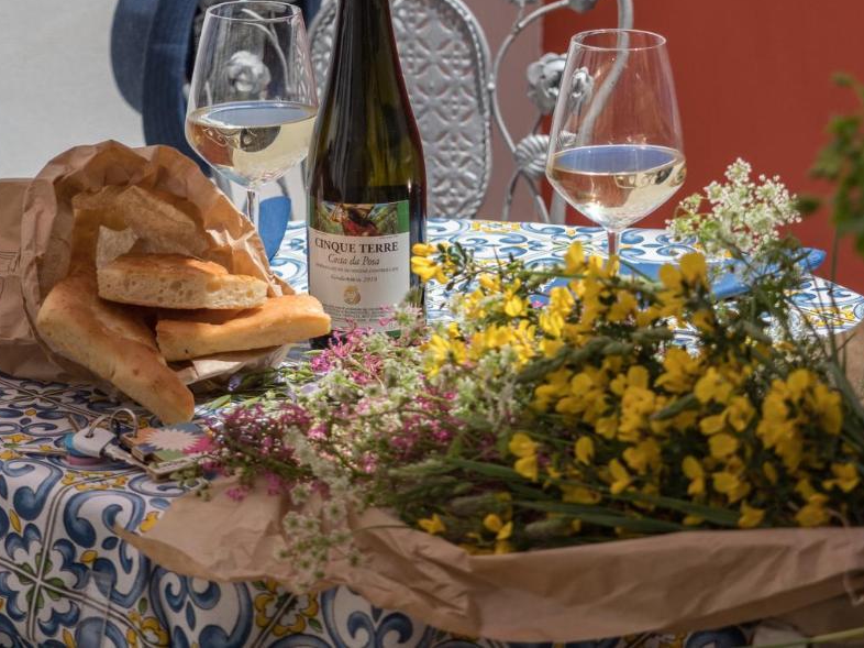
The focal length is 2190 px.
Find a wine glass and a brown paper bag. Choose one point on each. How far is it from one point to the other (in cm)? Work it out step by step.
Wine glass: at (617, 129), depth ≈ 141.6 cm
Brown paper bag: at (36, 248), depth ≈ 140.6 cm
Difference in the image plane ≈ 38.1 cm
Depth difference = 141.6 - 140.6 = 1.0 cm
Distance = sqrt(difference in the image plane^2 + depth difference^2) = sqrt(38.1^2 + 1.0^2) = 38.1 cm
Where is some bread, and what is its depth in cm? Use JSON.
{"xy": [242, 328], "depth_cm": 137.1}
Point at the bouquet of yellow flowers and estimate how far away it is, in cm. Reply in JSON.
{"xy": [585, 452], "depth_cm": 110.6}
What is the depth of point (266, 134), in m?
1.51
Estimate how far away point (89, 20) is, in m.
2.54
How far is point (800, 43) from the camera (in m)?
2.85
